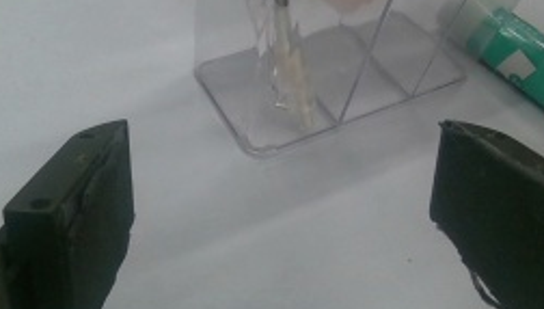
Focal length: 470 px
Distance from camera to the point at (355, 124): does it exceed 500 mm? No.
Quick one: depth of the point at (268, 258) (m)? 0.165
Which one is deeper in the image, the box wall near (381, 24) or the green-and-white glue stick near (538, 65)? green-and-white glue stick
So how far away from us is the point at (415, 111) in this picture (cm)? 22.1
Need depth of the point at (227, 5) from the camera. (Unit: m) 0.171
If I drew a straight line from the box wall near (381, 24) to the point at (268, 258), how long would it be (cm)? 9.0
